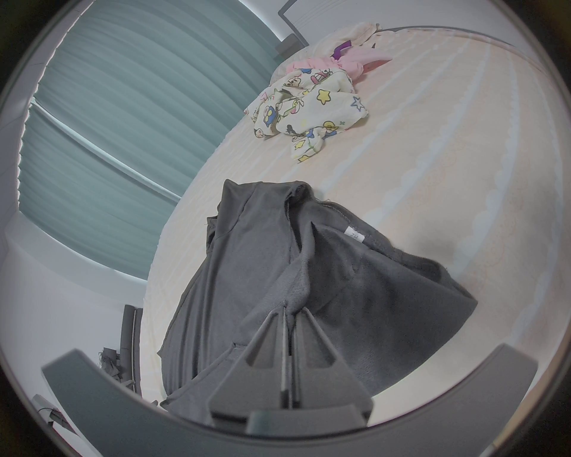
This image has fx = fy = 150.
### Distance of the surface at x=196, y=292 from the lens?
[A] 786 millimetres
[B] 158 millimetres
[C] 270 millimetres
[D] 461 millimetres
C

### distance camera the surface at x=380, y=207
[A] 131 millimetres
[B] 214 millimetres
A

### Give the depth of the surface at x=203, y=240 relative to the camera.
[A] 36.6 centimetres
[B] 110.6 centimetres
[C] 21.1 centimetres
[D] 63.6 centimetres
A

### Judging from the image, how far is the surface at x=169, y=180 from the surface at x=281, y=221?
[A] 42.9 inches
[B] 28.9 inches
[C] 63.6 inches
C

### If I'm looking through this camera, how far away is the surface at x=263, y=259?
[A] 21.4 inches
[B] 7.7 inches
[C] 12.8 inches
B

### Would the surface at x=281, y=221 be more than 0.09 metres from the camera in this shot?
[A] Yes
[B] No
A

